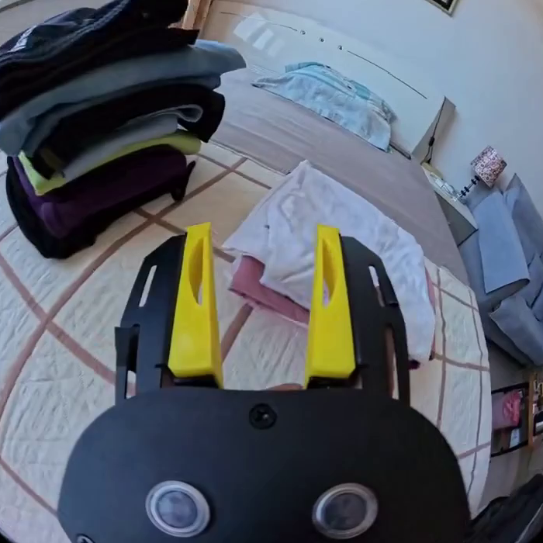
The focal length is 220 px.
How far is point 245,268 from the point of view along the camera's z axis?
26.1 centimetres

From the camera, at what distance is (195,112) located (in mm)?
292

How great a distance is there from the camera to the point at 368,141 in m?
0.968

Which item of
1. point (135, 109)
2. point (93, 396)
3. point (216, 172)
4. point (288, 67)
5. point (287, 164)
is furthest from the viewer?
point (288, 67)

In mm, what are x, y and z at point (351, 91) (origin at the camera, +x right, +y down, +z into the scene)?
(482, -1053, 966)

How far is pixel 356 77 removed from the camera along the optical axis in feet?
3.454

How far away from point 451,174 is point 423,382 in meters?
1.809

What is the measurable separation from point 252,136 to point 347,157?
1.221 feet

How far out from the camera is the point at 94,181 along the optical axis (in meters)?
0.226

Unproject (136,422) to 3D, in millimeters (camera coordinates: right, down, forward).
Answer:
(-34, 40, 43)

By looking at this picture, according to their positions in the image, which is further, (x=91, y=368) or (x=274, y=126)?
(x=274, y=126)

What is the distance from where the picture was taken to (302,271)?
26.4 cm

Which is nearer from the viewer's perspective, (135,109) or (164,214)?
(135,109)

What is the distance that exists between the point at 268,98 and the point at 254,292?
1039 mm

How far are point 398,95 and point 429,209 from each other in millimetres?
1030

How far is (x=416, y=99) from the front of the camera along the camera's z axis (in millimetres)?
1021

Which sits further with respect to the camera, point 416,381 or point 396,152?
point 396,152

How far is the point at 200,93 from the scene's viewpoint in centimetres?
26.2

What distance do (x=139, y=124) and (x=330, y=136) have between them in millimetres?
804

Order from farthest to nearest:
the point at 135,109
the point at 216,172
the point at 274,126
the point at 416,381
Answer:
the point at 274,126
the point at 216,172
the point at 416,381
the point at 135,109

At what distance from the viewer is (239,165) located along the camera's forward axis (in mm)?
452

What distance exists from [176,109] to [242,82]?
1004 mm

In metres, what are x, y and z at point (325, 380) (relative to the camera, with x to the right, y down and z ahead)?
(0.017, 0.035, 0.064)
